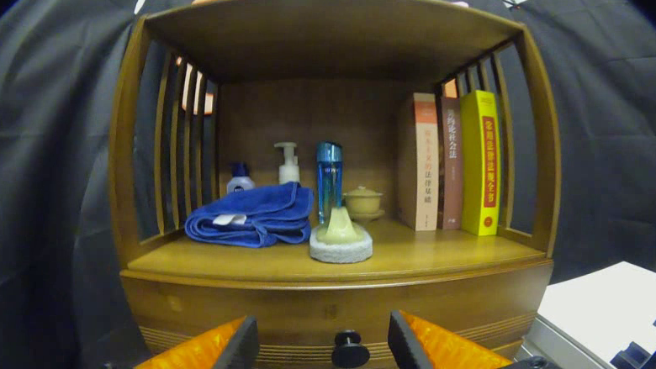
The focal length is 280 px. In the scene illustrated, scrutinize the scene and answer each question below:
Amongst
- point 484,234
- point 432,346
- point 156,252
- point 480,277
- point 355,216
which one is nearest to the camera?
point 432,346

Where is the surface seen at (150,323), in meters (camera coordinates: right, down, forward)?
(-0.218, 0.189, 0.243)

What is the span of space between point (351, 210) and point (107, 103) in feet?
3.326

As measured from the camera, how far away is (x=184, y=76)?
420 millimetres

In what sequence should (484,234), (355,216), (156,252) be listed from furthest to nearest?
(355,216) → (484,234) → (156,252)

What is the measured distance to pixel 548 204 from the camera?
27.5cm

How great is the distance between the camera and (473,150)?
42.2 cm

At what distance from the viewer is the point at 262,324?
9.92 inches

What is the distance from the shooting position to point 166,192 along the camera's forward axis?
0.388m

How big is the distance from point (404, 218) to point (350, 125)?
271mm

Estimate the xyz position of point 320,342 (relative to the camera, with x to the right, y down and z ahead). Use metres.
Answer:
(-0.008, 0.198, 0.256)

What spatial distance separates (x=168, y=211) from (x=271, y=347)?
0.952 ft

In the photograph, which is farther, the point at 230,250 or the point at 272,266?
the point at 230,250

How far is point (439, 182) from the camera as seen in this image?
46.6 centimetres

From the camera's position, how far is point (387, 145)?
626 millimetres

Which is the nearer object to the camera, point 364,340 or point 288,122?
point 364,340

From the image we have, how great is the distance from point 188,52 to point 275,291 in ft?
1.553

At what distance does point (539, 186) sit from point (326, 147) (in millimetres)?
398

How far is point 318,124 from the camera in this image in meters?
0.621

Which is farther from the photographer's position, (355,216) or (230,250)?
(355,216)

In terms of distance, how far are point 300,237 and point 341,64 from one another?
1.356 feet

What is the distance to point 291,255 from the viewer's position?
333mm

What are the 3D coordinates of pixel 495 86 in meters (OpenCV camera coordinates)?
(0.291, -0.204, 0.388)
